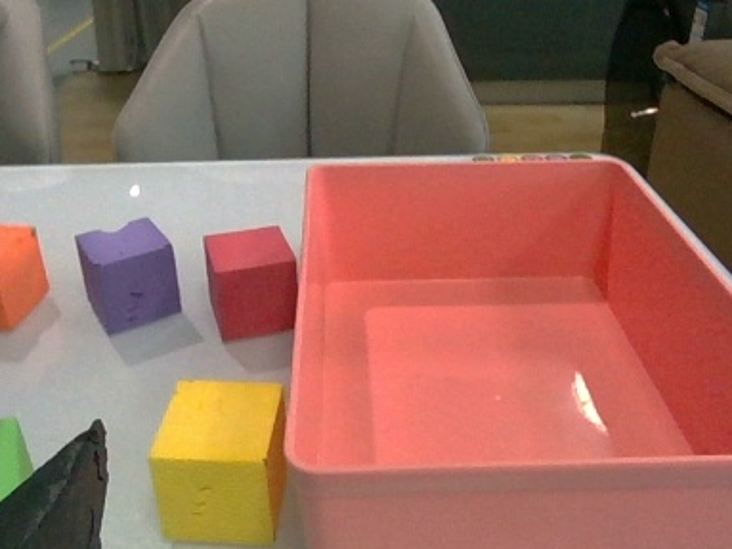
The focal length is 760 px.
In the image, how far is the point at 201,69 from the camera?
40.50 inches

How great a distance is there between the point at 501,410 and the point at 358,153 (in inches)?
25.55

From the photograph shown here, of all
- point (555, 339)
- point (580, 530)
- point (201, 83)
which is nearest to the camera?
point (580, 530)

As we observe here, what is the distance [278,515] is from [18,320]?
0.969 feet

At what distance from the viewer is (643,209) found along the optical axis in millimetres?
555

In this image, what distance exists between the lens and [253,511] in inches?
15.40

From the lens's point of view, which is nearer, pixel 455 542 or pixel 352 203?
pixel 455 542

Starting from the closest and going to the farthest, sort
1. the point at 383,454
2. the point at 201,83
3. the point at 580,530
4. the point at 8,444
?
the point at 580,530, the point at 8,444, the point at 383,454, the point at 201,83

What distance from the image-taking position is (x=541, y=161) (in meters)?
0.603

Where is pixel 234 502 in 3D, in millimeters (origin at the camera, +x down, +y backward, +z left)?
(117, -388, 68)

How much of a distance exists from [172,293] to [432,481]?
1.077 ft

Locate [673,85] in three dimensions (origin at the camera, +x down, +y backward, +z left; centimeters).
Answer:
(-43.7, -177.7, -70.8)

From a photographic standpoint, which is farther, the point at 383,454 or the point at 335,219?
the point at 335,219

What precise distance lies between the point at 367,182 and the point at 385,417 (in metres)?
0.195

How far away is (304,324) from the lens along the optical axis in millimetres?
425

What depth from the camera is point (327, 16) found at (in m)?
1.043

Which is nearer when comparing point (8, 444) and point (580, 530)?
point (580, 530)

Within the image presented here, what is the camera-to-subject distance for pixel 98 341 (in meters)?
0.569

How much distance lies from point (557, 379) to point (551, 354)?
0.028m

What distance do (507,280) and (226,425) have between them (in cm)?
32.2

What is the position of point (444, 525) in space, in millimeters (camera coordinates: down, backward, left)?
(110, -337, -34)

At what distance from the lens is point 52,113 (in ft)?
3.305

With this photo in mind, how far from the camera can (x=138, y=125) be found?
3.154 ft
